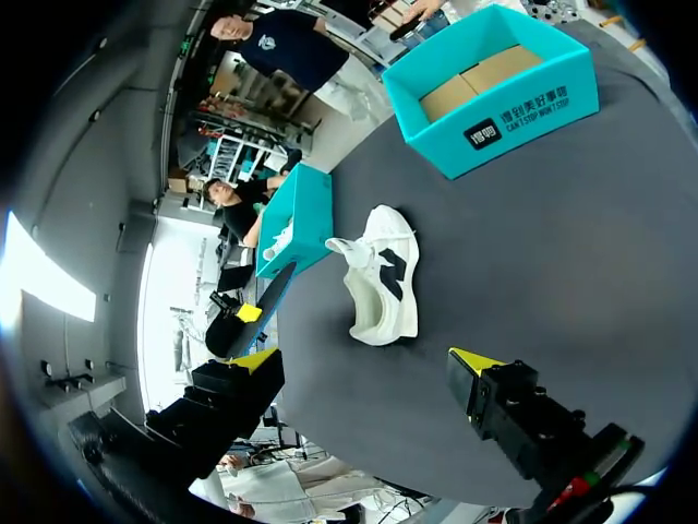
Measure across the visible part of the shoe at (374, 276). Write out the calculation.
True size ≈ 13.9 cm
Edge pixels: (345, 284), (415, 266)
Size in pixels = √((415 - 345)² + (284 - 266)²) = 72 px
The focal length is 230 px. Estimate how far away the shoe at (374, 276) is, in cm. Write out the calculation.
Distance from the camera = focal length · true size / size in pixels = 230 · 13.9 / 72 = 44.4 cm
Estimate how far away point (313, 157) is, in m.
2.948
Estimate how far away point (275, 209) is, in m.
0.900
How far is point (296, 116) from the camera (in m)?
4.288
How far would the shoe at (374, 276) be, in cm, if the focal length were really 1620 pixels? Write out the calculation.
Distance from the camera = focal length · true size / size in pixels = 1620 · 13.9 / 72 = 312.8 cm
